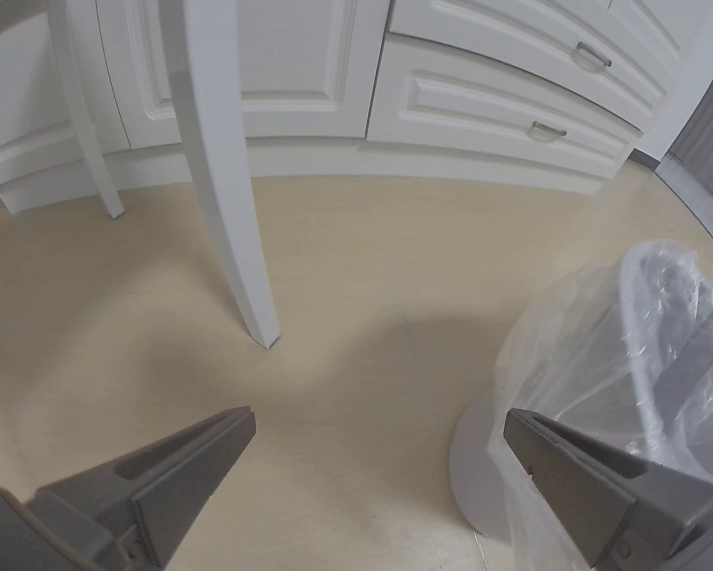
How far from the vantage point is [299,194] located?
0.470 metres

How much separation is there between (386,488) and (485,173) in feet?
2.048

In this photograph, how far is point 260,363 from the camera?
293 mm

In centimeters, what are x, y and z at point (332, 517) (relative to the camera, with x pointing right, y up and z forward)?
(-2.6, -21.7, 21.3)

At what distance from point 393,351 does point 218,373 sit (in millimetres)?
200

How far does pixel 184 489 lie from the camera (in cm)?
5.6

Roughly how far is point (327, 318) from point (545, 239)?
1.577ft

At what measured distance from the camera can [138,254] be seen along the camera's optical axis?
0.349 metres

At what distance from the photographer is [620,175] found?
0.937 meters

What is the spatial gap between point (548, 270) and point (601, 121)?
423mm

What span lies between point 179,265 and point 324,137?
0.310 m

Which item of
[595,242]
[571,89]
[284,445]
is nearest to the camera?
[284,445]

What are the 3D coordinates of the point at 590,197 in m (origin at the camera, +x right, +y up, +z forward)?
(0.750, 0.281, 0.684)

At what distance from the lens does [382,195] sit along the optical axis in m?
0.496

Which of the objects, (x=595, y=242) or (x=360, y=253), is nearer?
(x=360, y=253)

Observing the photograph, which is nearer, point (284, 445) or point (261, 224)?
point (284, 445)

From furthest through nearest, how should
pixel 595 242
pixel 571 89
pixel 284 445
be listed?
pixel 595 242, pixel 571 89, pixel 284 445

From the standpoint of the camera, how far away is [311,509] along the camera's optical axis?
0.707 feet

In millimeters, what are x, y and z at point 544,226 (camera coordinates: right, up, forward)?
(419, 131, 528)

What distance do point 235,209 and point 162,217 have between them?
0.355 meters

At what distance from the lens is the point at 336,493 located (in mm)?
228

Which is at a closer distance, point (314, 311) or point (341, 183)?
point (314, 311)

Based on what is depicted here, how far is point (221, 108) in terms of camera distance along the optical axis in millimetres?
106
